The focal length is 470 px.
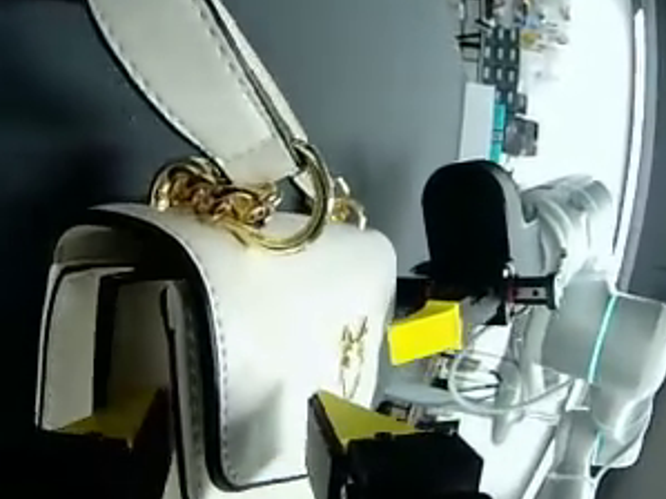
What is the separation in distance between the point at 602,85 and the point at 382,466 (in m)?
6.058

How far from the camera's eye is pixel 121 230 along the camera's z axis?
9.7cm

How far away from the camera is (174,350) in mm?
92

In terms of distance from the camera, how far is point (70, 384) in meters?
0.097

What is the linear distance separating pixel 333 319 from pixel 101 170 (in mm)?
89

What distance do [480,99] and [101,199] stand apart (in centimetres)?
166.2

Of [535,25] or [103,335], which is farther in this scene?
[535,25]

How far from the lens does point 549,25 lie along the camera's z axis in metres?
4.765

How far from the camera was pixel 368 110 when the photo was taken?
1.143ft

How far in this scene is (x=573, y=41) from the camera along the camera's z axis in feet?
15.548

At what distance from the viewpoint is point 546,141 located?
5026 mm

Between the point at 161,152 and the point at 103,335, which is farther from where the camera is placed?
the point at 161,152

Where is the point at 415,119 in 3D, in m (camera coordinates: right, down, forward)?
(0.105, -0.157, 0.560)

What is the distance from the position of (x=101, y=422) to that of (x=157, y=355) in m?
0.020

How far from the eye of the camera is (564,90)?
4.885m

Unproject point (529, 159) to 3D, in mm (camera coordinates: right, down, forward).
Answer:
(2314, -998, 5093)

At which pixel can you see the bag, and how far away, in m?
(261,348), 0.112 m

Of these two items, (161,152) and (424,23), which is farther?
(424,23)
